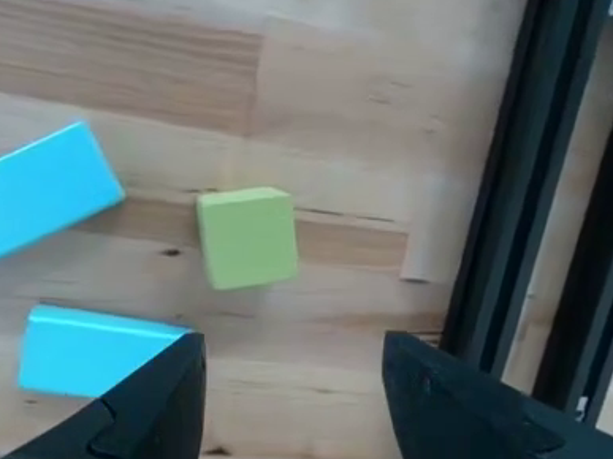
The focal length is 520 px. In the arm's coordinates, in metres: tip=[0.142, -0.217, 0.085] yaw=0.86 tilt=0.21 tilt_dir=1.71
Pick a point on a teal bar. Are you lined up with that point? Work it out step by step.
Teal bar: at (21, 197)
Spot straight below the gripper: (256, 278)
Gap right in the image: about -0.078 m
Gap up in the image: about 0.028 m
Image right, in the arm's axes = (cos(yaw), sin(yaw)) = (cos(0.86), sin(0.86)) = (0.652, 0.758)
Image up, in the arm's axes = (-sin(yaw), cos(yaw)) = (-0.758, 0.652)
Move = gap right * image right + gap up * image up = -0.078 * (0.652, 0.758) + 0.028 * (-0.758, 0.652) = (-0.072, -0.041) m
Goal = tip + move = (0.142, -0.217) + (-0.072, -0.041) = (0.070, -0.258) m
Distance to move = sqrt((-0.072)^2 + (-0.041)^2) = 0.083 m
Lined up (within 0.02 m)? 0.083 >= 0.02, so no
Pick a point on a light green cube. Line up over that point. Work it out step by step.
Light green cube: at (249, 238)
Spot straight below the gripper: (256, 278)
Gap right in the image: about -0.003 m
Gap up in the image: about 0.014 m
Image right, in the arm's axes = (cos(yaw), sin(yaw)) = (cos(0.86), sin(0.86)) = (0.652, 0.758)
Image up, in the arm's axes = (-sin(yaw), cos(yaw)) = (-0.758, 0.652)
Move = gap right * image right + gap up * image up = -0.003 * (0.652, 0.758) + 0.014 * (-0.758, 0.652) = (-0.013, 0.007) m
Goal = tip + move = (0.142, -0.217) + (-0.013, 0.007) = (0.129, -0.210) m
Distance to move = sqrt((-0.013)^2 + 0.007^2) = 0.015 m
Already lined up (within 0.02 m)? 0.015 < 0.02, so yes
